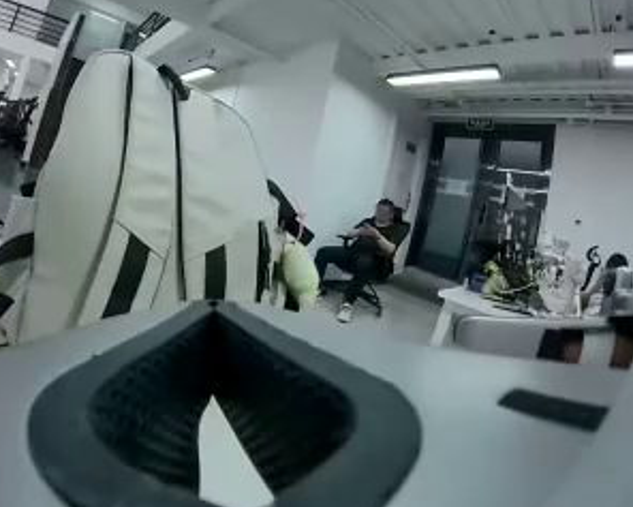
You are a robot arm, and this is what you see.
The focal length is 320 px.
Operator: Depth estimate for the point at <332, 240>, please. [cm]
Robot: I'd estimate 413.8 cm.
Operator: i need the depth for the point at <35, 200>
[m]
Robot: Around 0.238 m.
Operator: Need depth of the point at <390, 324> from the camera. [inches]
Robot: 141.7 in from the camera.
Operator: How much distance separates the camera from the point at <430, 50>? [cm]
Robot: Somewhere near 335.7 cm.
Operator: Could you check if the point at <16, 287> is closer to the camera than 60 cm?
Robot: yes
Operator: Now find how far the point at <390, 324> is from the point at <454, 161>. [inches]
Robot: roughly 122.0 in
